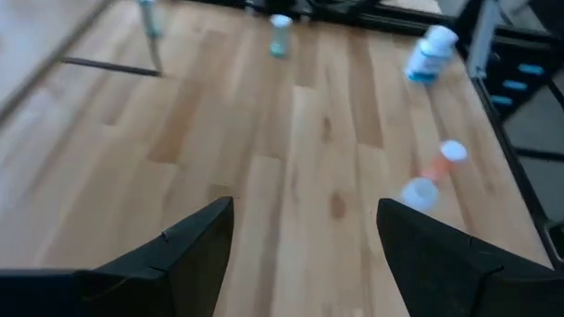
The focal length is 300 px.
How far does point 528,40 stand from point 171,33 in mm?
696

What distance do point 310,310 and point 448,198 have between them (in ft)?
0.743

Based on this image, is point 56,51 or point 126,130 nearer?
point 126,130

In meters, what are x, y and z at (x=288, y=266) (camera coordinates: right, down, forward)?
(0.007, 0.111, 0.305)

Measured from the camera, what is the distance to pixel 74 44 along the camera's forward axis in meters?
0.468

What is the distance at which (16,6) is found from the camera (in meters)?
0.509

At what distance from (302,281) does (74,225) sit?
239 millimetres

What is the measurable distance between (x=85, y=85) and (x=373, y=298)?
0.457 metres

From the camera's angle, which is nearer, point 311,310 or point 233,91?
point 311,310

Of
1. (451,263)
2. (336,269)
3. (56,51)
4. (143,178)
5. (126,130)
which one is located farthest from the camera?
(56,51)

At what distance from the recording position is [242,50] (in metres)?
0.506

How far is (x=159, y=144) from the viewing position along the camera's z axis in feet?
1.232

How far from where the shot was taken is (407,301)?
0.087m

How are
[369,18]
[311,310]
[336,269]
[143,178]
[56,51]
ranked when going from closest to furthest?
1. [311,310]
2. [336,269]
3. [143,178]
4. [56,51]
5. [369,18]

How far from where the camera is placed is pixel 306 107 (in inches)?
17.47

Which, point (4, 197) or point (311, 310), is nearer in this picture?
point (311, 310)

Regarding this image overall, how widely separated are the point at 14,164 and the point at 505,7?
786 mm

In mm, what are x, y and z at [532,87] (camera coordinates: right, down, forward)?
(548, -156, 644)

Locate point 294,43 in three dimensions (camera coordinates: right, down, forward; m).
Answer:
(0.023, -0.205, 0.535)

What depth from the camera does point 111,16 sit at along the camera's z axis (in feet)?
1.718

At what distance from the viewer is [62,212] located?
31.1 centimetres

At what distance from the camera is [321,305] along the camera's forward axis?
28.7 cm

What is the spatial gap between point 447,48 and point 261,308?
1.479 ft
